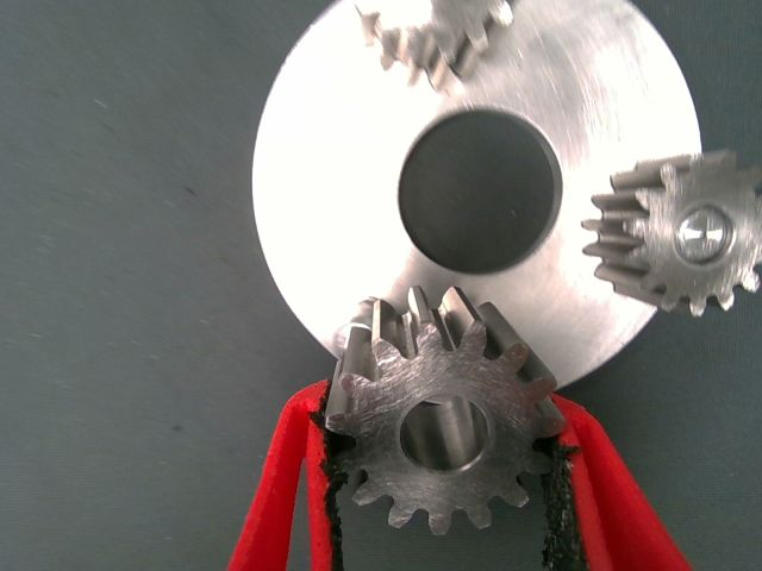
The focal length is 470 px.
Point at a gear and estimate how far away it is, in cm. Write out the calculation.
Position in the image: (441, 393)
Edge pixels: (335, 375), (531, 444)
Size in the image = √((531 − 335)² + (444 − 375)²) = 208 px
Actual size ≈ 3.6 cm
Depth = focal length × actual size / size in the image = 470 × 3.6 / 208 = 8.1 cm
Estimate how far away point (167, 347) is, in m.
0.149
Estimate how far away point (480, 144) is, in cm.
14.0
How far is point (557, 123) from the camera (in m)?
0.135
